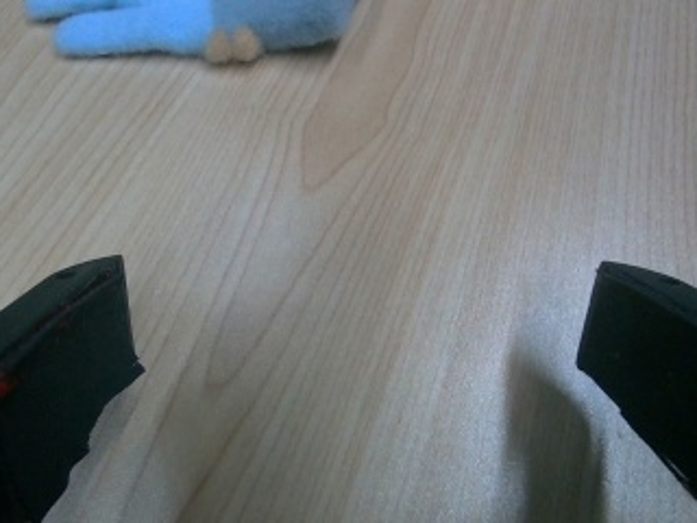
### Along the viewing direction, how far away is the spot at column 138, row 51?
approx. 6.3 in

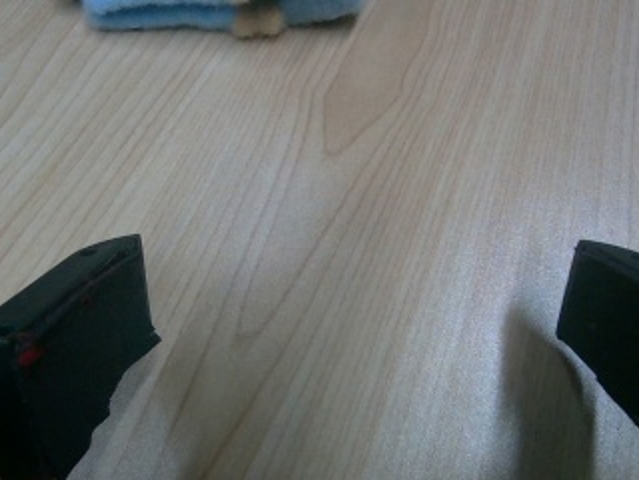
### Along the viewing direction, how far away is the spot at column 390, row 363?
approx. 3.9 in

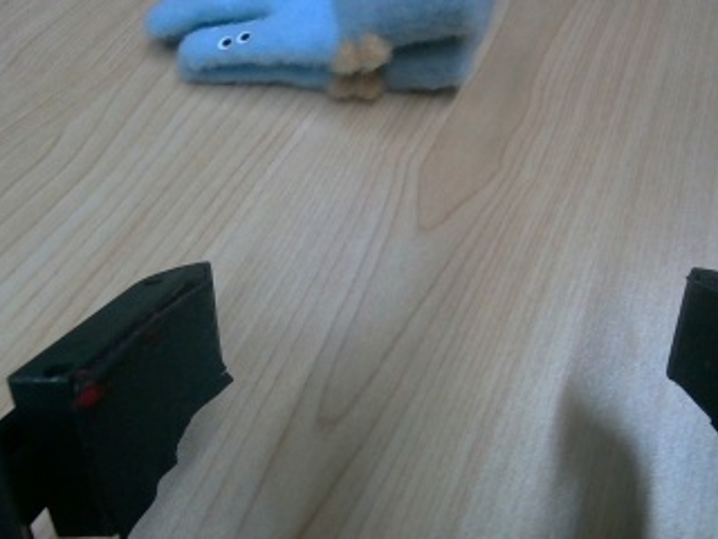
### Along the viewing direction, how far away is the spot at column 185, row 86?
approx. 7.2 in

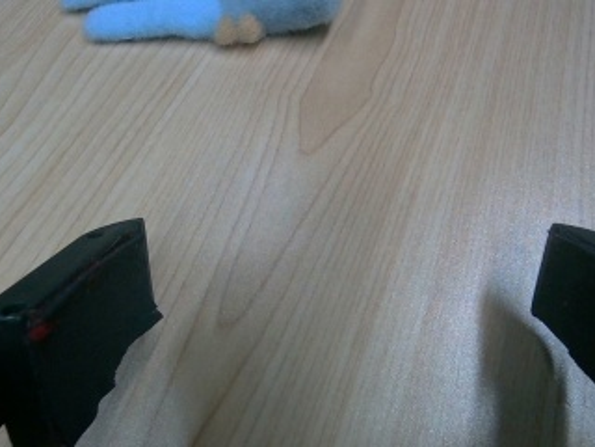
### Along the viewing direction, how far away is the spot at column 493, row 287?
approx. 4.1 in

